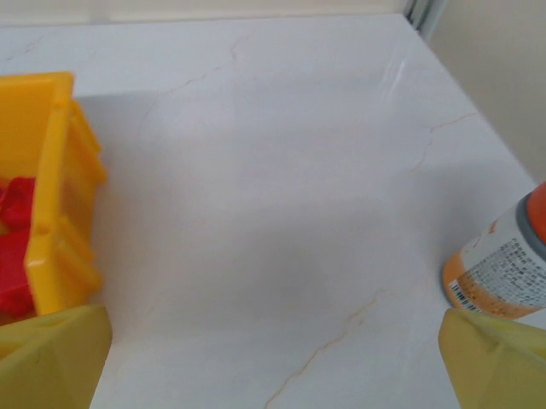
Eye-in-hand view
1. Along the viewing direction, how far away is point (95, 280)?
Roughly 21.2 cm
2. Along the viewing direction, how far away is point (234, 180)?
Roughly 27.6 cm
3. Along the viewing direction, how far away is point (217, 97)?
Roughly 33.1 cm
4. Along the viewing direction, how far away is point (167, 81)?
Roughly 34.0 cm
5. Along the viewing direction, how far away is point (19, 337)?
Roughly 7.2 cm
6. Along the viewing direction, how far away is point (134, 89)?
Roughly 32.9 cm
